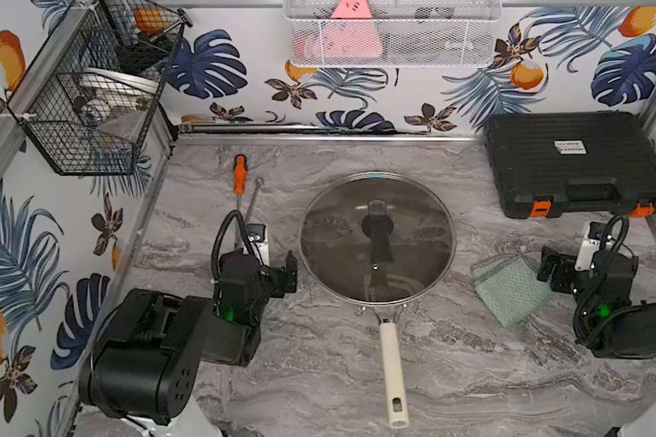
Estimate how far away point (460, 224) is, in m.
1.083
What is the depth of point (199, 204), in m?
1.121
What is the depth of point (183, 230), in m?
1.072
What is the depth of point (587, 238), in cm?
87.0
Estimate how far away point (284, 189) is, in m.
1.141
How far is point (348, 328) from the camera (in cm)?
93.0
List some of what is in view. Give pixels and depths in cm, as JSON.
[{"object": "black tool case", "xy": [589, 158], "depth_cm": 111.0}]
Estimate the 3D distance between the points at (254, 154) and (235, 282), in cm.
53.8
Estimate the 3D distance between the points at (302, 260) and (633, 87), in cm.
87.3
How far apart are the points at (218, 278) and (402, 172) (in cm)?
55.8
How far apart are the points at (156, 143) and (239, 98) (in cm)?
24.7
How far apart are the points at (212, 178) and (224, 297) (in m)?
0.485
